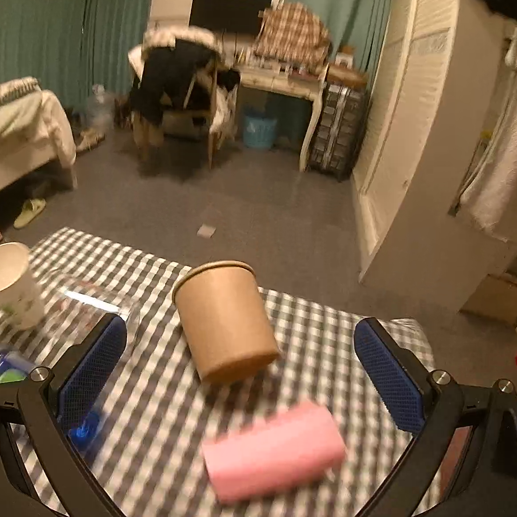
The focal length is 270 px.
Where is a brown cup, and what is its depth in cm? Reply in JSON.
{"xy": [226, 322], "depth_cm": 20.9}
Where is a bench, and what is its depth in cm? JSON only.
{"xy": [153, 406], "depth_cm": 20.3}
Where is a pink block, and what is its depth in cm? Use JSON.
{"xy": [273, 451], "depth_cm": 14.3}
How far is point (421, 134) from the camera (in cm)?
86.2
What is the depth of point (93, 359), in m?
0.08
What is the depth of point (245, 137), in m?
2.25
